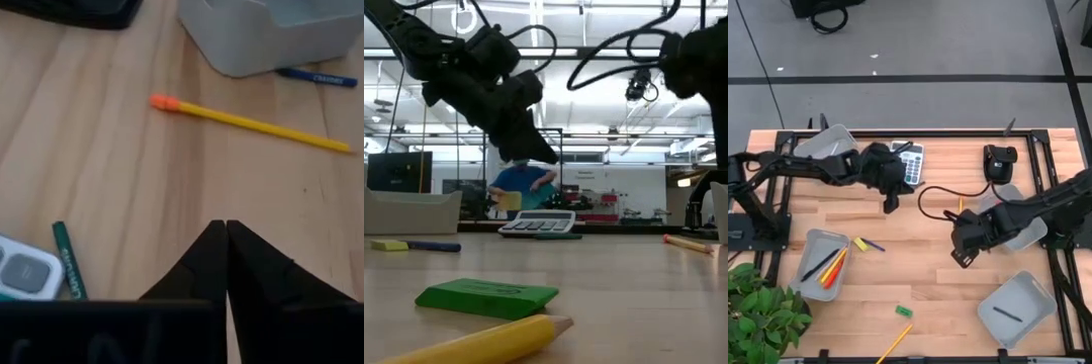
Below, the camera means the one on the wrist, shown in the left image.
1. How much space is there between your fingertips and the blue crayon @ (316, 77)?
That's about 28.3 cm.
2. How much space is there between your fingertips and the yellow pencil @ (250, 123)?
That's about 19.4 cm.
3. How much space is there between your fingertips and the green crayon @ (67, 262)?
That's about 13.1 cm.
